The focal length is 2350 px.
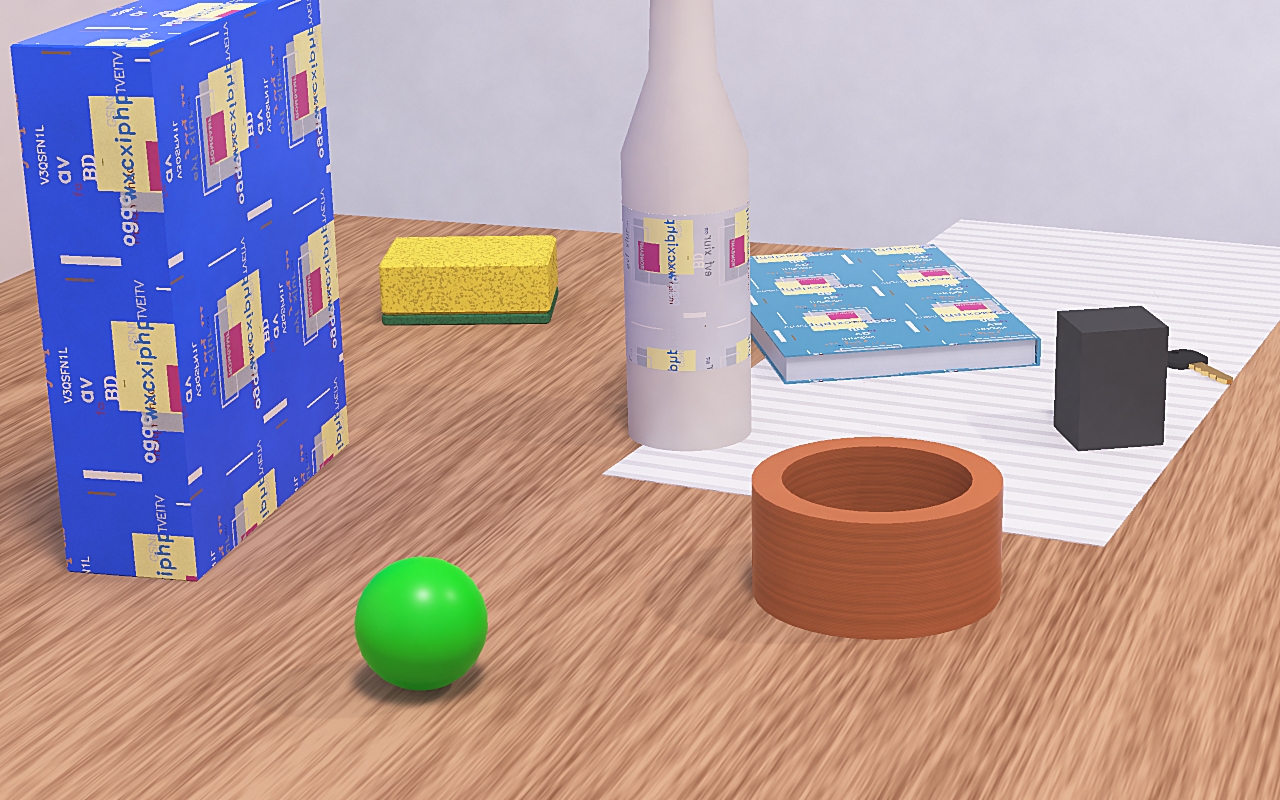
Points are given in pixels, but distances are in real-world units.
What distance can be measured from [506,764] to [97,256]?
0.281 m

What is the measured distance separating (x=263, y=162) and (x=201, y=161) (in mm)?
63

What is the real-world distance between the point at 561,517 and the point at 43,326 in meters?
0.238

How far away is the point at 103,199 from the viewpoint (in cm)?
93.4

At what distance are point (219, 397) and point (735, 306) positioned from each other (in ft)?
0.830

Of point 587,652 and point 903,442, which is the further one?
point 903,442

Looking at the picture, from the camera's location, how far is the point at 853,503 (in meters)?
0.982

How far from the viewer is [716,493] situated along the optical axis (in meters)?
1.063

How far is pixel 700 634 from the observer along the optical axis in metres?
0.916

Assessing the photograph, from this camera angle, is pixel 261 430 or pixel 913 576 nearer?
pixel 913 576

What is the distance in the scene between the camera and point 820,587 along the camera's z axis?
90.8 cm

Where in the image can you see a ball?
(421, 623)

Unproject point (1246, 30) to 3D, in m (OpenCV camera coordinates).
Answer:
(0.408, -0.249, 1.585)

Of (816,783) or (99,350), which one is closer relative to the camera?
(816,783)

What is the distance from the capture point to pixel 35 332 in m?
1.338

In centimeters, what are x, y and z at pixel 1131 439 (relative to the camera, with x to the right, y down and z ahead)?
(23.1, 1.9, 110.5)

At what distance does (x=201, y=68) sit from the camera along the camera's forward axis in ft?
3.135

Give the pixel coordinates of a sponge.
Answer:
[469,280]

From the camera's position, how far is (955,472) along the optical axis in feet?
3.139
